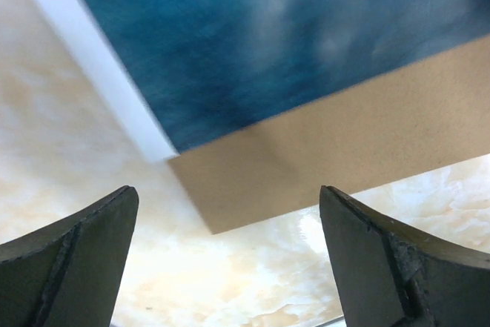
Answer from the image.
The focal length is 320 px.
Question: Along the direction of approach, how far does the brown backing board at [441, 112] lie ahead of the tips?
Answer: Looks like 3.2 cm.

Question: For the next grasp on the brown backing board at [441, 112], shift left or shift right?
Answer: My answer: right.

